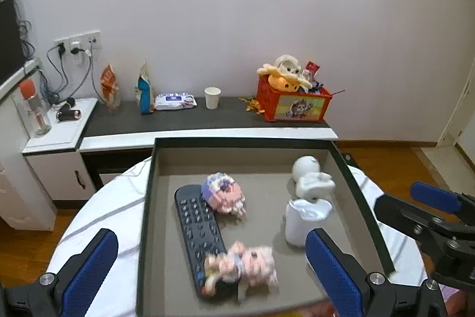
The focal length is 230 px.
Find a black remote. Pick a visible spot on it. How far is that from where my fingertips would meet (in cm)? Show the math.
Where the fingertips would meet: pixel (209, 223), depth ≈ 13.1 cm
Black remote: pixel (201, 234), depth ≈ 25.5 cm
Forward = object depth - fingertip depth = 25.5 - 13.1 = 12.4 cm
Right of the fingertips ≈ -0.9 cm
Down from the fingertips ≈ 4.6 cm
Straight-line distance = √(forward² + right² + down²) = √(12.4² + (-0.9)² + 4.6²) = 13.3 cm
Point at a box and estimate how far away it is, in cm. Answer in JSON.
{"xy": [261, 164], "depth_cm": 35.0}
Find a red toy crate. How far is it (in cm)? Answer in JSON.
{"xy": [281, 105], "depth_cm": 97.3}
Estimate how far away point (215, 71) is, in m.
1.072
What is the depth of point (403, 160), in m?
1.570
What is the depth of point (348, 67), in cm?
110.2
